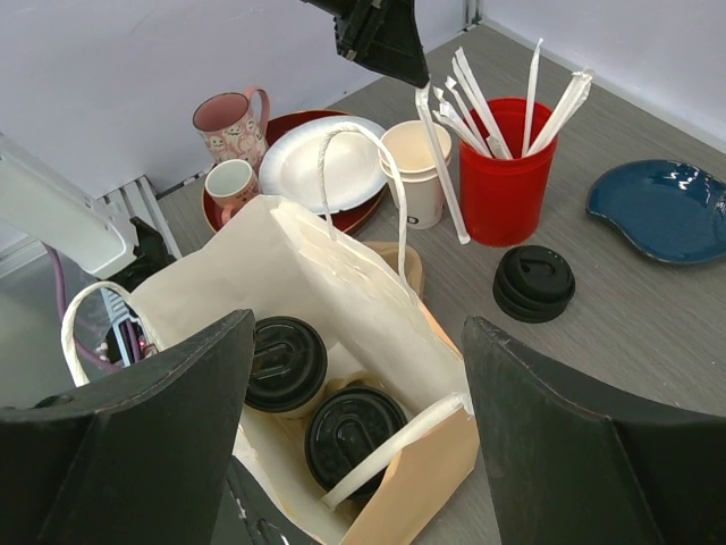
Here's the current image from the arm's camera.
Which way is the red cup from the fingertips, left or right, and how far? -> Right by 15.7cm.
What's the approach-axis offset to the red cup from the fingertips? -> About 30.7cm.
